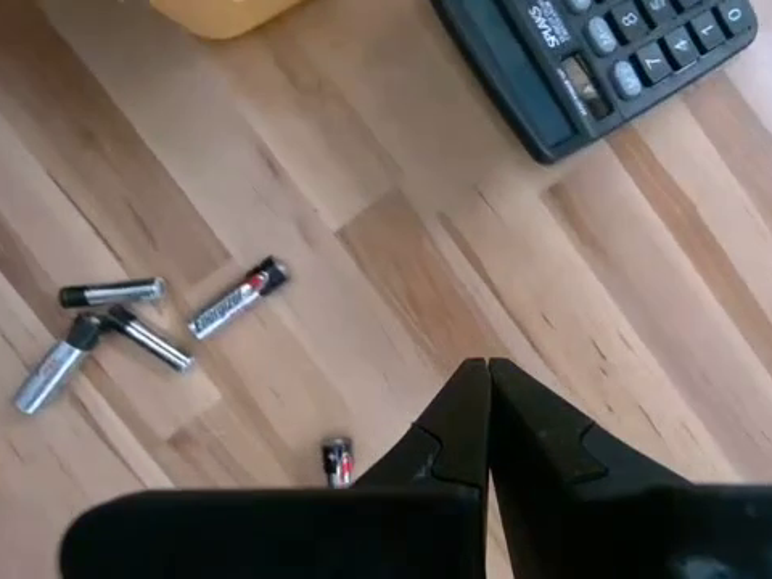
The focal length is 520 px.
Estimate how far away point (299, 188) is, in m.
0.248
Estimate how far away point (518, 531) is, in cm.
7.9
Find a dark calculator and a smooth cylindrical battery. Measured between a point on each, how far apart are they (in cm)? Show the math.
Dark calculator: pixel (581, 61), depth ≈ 23.1 cm
Smooth cylindrical battery: pixel (63, 361), depth ≈ 23.0 cm
Difference in the image plane ≈ 26.7 cm
Depth difference = 23.1 - 23.0 = 0.1 cm
Straight-line distance = sqrt(difference in the image plane^2 + depth difference^2) = sqrt(26.7^2 + 0.1^2) = 26.7 cm
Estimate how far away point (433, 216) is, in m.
0.253
